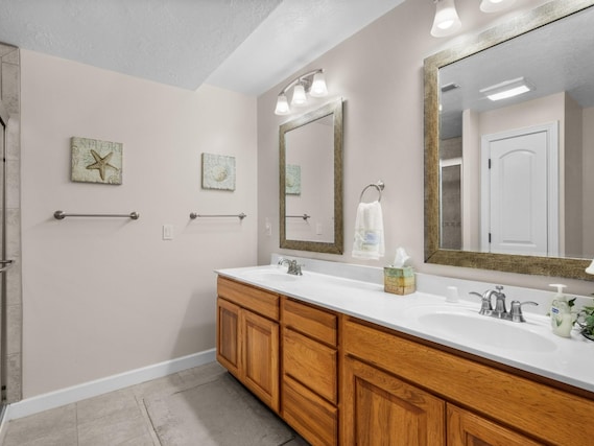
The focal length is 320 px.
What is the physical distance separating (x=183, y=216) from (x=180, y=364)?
115 cm

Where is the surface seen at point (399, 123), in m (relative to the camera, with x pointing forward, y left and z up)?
(1.73, -0.56, 0.54)

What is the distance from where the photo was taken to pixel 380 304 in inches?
54.7

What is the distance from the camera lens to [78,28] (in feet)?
5.67

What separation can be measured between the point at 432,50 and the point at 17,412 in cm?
308

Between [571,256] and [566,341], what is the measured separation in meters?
0.35

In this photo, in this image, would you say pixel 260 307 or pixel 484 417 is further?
pixel 260 307

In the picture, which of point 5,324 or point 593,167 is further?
point 5,324

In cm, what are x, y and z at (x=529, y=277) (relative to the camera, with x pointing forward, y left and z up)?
(126, -92, -21)

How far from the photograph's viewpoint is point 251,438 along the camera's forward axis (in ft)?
5.57

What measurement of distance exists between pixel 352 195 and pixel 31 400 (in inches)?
92.1

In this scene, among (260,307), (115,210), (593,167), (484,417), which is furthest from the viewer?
(115,210)

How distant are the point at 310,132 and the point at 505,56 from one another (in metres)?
1.26

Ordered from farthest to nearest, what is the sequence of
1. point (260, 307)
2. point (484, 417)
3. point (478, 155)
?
point (260, 307), point (478, 155), point (484, 417)

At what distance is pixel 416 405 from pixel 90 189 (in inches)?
88.3

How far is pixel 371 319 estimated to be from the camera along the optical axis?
3.93 feet

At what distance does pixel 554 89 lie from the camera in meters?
1.21

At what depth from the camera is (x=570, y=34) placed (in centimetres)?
117

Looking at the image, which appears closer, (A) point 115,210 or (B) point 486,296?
(B) point 486,296

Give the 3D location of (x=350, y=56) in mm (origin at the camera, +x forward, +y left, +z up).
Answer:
(2011, -337, 1049)

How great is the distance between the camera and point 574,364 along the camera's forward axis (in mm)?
800

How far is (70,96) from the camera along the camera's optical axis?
2.07 m

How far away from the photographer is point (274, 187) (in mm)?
2711
